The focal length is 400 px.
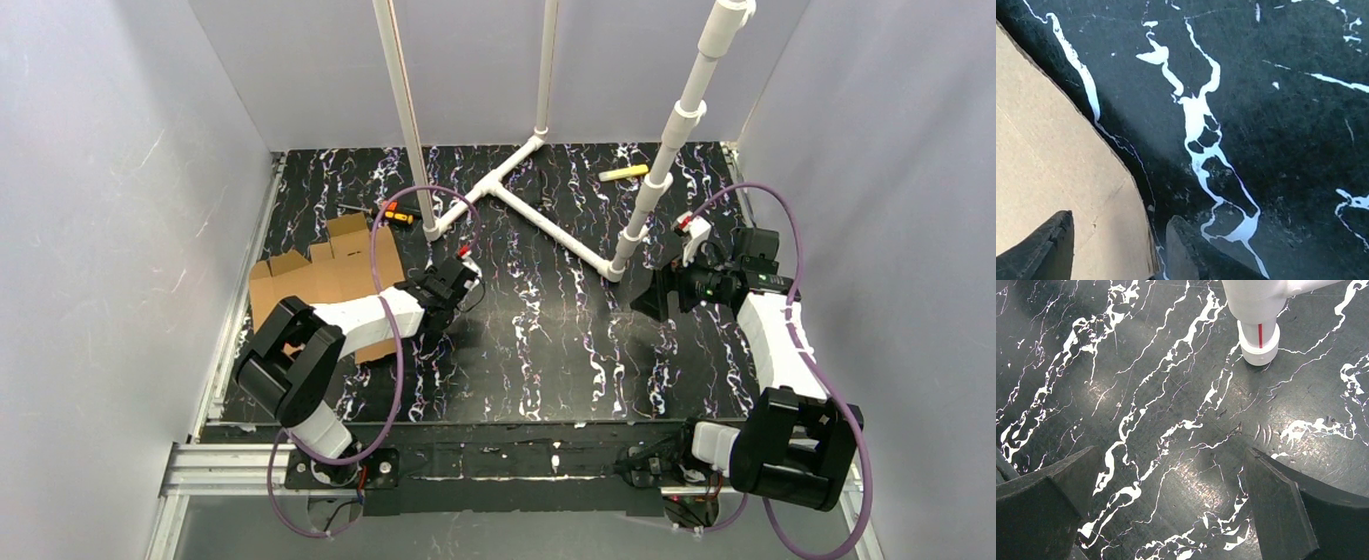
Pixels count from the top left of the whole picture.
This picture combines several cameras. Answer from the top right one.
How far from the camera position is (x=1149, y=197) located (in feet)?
0.557

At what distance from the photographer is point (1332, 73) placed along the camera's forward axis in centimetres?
12.1

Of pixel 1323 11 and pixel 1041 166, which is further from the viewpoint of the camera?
pixel 1041 166

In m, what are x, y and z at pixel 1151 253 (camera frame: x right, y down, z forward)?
(-0.013, 0.046, 0.161)

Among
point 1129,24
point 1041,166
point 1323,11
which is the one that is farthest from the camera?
point 1041,166

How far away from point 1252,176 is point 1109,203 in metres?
0.066

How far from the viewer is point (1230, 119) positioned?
0.462ft

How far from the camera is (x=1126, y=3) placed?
146mm

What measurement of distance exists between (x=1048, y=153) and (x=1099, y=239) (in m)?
0.048

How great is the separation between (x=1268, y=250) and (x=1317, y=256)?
17mm

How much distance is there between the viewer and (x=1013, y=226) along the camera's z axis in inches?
9.10

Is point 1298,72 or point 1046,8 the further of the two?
point 1046,8

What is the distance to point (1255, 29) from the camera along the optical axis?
127mm

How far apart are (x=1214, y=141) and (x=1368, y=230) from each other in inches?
2.19

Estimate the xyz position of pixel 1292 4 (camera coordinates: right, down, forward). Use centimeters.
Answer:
(3.0, -3.7, 12.1)

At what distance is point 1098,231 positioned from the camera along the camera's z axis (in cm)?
18.7

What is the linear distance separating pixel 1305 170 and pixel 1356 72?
3.3 cm

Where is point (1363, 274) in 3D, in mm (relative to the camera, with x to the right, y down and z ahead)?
(57, 43, 134)

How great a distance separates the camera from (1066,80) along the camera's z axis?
0.173 m

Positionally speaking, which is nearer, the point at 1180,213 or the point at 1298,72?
the point at 1298,72

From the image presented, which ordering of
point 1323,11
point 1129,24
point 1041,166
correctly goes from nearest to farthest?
point 1323,11
point 1129,24
point 1041,166

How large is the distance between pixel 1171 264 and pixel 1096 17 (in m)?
0.096

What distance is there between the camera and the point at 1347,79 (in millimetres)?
120
